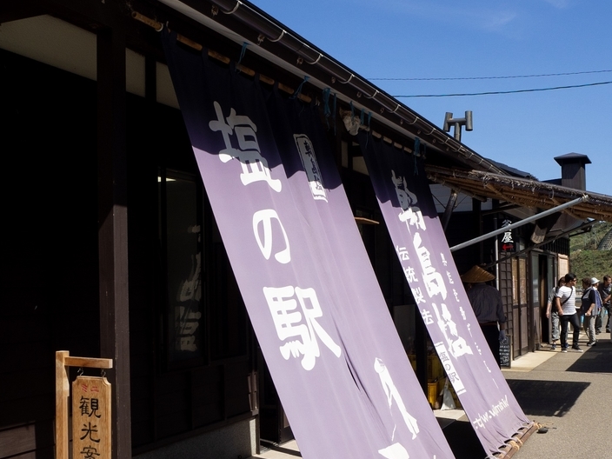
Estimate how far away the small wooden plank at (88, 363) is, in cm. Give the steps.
Opposite edges: (64, 361), (113, 364)
True size ≈ 25.9 cm
Size in the image = √((113 − 64)² + (364 − 361)²) = 49 px
Focal length ≈ 700 px
Depth = focal length × true size / size in the image = 700 × 25.9 / 49 = 370.0 cm
